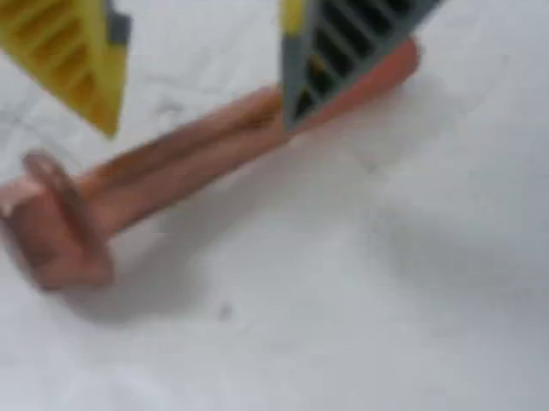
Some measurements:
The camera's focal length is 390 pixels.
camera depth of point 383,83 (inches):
5
